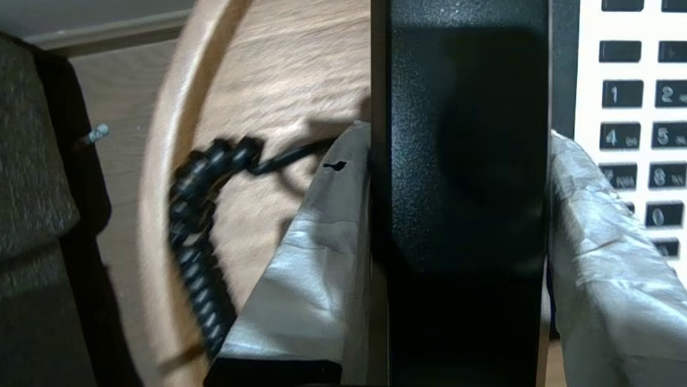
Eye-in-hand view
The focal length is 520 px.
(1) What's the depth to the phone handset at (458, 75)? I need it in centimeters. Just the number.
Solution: 11.1
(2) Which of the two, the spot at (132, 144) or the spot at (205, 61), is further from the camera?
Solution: spot at (132, 144)
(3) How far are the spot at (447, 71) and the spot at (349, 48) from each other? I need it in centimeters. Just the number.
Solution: 13.2
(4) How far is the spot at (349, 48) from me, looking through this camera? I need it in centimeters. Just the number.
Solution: 23.6
